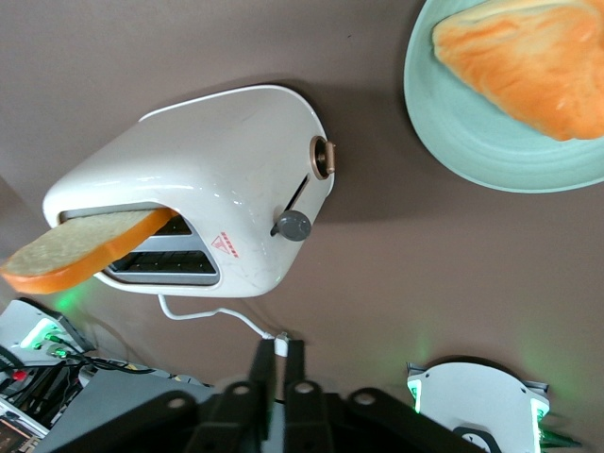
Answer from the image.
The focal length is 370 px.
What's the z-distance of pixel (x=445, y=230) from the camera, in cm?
About 38.7cm
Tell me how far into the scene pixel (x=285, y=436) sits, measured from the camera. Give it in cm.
About 8.0cm
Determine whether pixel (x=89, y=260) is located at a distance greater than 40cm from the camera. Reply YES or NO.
NO
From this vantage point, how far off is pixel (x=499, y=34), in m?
About 0.231m
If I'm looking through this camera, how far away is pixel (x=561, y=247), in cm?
About 35.5cm
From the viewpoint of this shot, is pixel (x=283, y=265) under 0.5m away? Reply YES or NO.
YES
